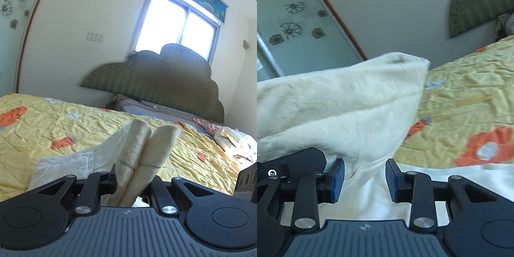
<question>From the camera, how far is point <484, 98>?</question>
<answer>38.0 cm</answer>
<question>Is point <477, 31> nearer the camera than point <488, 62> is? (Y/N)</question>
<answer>N</answer>
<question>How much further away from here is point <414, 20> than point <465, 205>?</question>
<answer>127.2 cm</answer>
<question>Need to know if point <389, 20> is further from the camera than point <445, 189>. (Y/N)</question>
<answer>Y</answer>
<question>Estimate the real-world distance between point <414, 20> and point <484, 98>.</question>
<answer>120.8 cm</answer>
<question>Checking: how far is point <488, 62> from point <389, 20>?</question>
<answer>113.3 cm</answer>
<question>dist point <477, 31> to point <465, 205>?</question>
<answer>145.7 cm</answer>
